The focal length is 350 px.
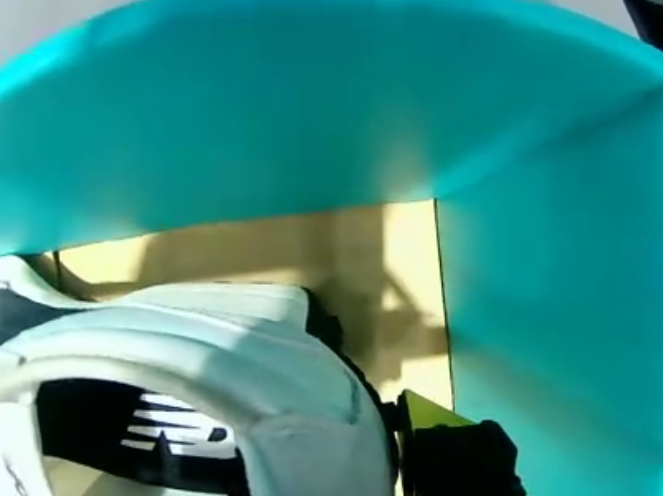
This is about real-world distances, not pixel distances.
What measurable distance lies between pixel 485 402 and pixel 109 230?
0.18 meters

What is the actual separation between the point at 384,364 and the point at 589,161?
0.438 feet

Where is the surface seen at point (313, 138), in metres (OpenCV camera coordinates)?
(-0.004, -0.024, 0.074)

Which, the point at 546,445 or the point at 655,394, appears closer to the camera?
the point at 655,394

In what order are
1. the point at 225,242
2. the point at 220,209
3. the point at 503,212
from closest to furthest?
1. the point at 503,212
2. the point at 220,209
3. the point at 225,242

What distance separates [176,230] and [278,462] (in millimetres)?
132

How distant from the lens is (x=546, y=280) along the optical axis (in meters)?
0.09

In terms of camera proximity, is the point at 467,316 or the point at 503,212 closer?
the point at 503,212

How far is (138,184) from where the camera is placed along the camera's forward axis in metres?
0.09

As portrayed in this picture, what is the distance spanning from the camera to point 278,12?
0.03m

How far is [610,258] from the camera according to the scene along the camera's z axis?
0.06m

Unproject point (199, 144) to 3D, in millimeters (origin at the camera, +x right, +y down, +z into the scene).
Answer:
(-29, -22, 69)

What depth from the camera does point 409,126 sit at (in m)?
0.07

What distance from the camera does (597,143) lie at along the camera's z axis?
0.06 m

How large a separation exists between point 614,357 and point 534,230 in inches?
1.76

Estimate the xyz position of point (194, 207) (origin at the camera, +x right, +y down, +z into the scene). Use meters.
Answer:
(-0.052, -0.015, 0.123)

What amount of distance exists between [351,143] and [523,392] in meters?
0.10

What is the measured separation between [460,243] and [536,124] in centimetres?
8.2

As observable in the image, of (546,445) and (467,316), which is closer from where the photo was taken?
(546,445)

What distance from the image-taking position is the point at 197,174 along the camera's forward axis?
8.8 centimetres

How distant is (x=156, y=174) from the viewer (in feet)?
0.27

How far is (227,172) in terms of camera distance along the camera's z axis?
0.296ft

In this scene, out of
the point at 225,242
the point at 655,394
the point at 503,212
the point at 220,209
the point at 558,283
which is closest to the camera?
the point at 655,394
